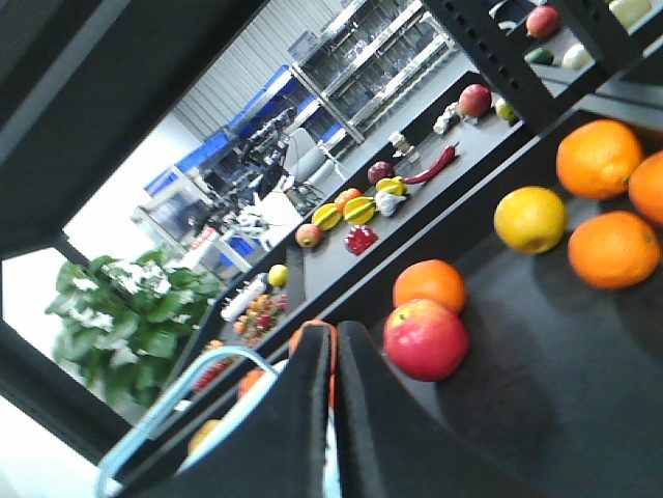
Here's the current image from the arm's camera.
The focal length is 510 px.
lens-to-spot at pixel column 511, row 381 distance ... 53 cm
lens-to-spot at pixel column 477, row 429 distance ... 52 cm
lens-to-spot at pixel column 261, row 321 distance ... 134 cm
